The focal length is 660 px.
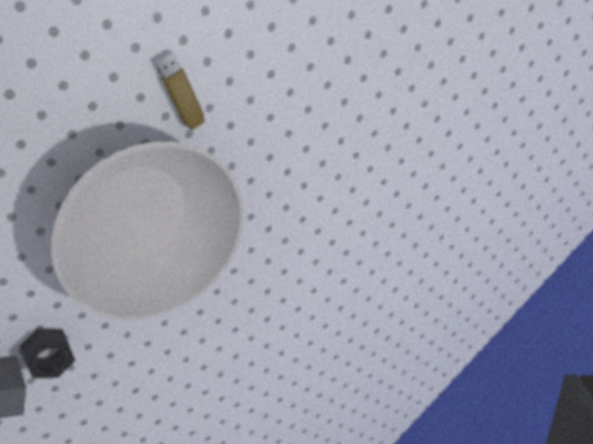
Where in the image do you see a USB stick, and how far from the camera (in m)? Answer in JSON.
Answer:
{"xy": [180, 91], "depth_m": 0.413}

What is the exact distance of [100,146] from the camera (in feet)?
1.348

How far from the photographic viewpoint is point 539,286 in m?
0.756

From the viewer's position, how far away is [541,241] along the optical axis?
2.342 feet

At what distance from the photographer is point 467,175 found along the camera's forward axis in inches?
23.73

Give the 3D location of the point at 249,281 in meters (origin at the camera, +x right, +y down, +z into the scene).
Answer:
(-0.038, 0.049, 0.530)

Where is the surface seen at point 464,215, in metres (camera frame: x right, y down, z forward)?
(0.155, -0.005, 0.628)

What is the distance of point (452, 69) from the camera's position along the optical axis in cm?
53.3

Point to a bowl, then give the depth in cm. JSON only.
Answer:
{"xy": [148, 231], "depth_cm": 45.3}

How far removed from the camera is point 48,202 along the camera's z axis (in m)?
0.410

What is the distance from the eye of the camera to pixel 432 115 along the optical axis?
54.5cm

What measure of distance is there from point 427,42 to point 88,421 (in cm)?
39.5

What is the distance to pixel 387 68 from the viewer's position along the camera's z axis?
49.9 cm
